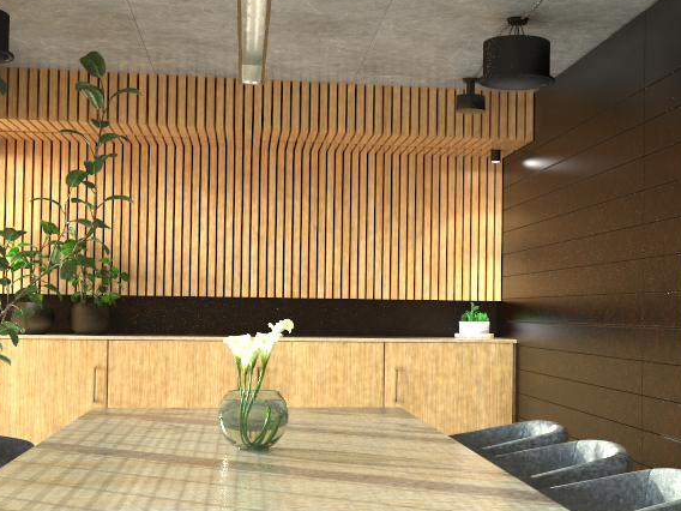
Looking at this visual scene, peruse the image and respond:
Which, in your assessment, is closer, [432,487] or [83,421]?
[432,487]

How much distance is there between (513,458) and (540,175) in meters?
4.74

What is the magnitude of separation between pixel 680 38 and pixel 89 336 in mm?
5706

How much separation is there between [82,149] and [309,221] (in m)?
2.24

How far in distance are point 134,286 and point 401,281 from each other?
253cm

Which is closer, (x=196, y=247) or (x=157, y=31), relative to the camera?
(x=157, y=31)

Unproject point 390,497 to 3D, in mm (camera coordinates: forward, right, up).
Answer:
(3307, 156, -757)

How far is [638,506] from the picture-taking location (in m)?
3.93

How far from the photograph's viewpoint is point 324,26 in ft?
24.6

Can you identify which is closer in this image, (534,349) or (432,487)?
(432,487)

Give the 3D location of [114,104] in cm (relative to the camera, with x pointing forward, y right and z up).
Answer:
(913, -188, 126)

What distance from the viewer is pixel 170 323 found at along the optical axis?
1039cm

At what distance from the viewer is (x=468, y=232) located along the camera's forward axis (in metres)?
10.5

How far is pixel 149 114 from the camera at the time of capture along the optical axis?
30.0 ft

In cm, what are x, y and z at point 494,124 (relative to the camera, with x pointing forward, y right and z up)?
(942, 137, 117)

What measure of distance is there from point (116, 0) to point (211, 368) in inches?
146

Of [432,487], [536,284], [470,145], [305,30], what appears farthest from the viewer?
[470,145]

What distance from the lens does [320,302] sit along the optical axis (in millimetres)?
10535

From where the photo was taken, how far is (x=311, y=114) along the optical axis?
927 centimetres

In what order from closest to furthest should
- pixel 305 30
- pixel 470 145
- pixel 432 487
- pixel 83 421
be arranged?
pixel 432 487, pixel 83 421, pixel 305 30, pixel 470 145

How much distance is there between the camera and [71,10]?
7306 millimetres

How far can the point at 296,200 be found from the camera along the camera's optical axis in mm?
10361

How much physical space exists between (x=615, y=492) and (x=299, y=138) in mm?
6194
